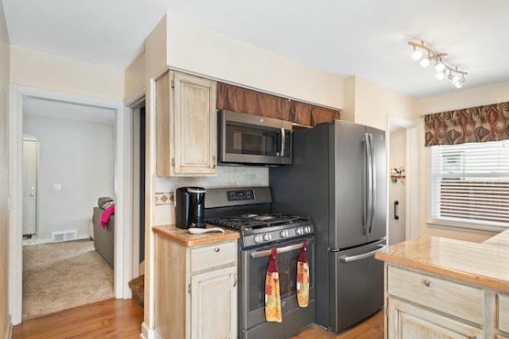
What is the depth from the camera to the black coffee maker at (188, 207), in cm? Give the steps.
Opposite edges: (190, 186), (190, 228)
Actual size across the view ~ 31.1 cm
Size in pixels = 228 - 186 = 42 px
Focal length ~ 290 px
Distance = focal length * actual size / size in pixels = 290 * 31.1 / 42 = 214.7 cm
